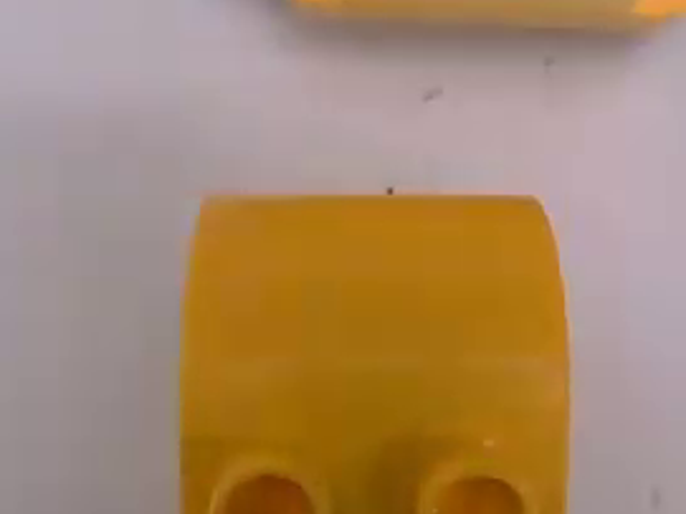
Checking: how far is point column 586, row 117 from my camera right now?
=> 13.3 cm.
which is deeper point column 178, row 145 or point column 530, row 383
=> Point column 178, row 145.
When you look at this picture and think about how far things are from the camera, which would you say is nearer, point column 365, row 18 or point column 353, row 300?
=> Point column 353, row 300.
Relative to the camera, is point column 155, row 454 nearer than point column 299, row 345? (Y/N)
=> N.
